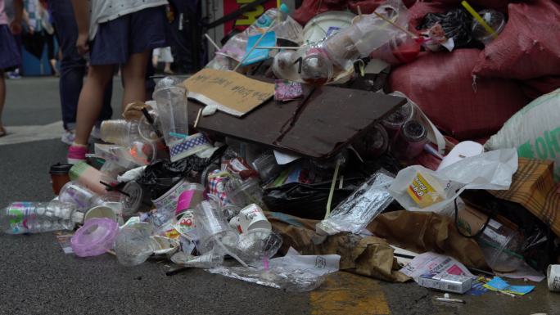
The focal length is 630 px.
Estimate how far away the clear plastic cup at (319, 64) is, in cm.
322.5
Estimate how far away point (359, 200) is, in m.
2.549
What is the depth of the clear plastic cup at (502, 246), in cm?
232.2
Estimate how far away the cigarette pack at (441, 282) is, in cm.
208.4
